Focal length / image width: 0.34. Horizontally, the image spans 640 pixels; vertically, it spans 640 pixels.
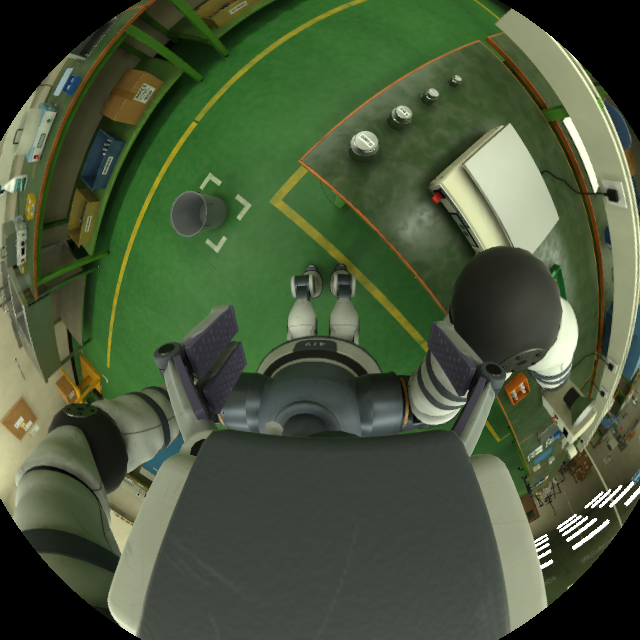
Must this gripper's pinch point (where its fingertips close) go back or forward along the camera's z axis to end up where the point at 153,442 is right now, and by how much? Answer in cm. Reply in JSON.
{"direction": "forward", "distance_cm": 3.7}

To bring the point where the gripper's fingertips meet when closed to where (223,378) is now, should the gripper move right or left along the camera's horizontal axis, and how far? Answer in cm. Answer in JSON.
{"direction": "left", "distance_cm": 6.2}

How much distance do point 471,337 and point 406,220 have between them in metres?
0.37

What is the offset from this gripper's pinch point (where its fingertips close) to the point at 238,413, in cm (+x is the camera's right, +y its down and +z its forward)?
(-14.1, 14.2, 18.7)

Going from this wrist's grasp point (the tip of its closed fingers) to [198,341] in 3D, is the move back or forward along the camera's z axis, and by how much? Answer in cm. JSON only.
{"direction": "back", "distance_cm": 4.2}

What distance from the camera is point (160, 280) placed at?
4.369ft

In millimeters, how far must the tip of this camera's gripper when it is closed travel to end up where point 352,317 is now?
635

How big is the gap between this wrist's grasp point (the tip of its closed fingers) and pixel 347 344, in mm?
382

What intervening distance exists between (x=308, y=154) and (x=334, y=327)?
544mm

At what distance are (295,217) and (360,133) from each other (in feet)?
3.02

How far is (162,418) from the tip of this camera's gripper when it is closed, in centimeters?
23.2

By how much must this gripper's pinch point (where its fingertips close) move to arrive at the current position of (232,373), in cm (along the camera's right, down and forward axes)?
(-6.2, 2.3, -0.9)

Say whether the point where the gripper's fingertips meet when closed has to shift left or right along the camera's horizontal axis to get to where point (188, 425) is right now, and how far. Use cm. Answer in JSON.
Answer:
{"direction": "left", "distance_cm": 4.7}

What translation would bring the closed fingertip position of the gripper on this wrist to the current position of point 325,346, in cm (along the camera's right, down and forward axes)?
(0.3, 4.6, 33.0)

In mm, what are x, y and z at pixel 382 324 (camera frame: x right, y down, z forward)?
(407, 29, 1400)

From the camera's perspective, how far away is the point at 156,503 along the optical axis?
0.079ft

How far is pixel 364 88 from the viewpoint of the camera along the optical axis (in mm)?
738

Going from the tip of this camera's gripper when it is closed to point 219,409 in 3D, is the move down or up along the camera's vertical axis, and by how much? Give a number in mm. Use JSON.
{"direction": "down", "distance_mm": 39}

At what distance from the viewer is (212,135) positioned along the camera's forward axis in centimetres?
89.1

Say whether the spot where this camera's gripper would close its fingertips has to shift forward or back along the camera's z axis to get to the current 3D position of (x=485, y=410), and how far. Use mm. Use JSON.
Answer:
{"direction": "back", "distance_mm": 69}
